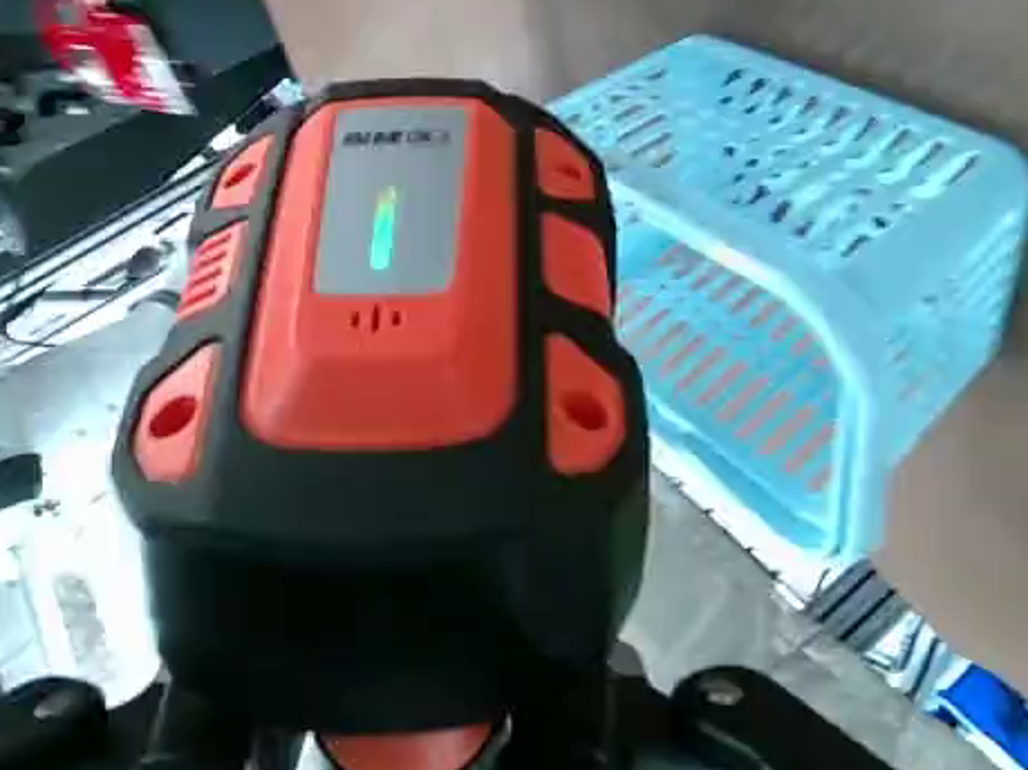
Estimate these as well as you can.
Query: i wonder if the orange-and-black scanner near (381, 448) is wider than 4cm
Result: Yes.
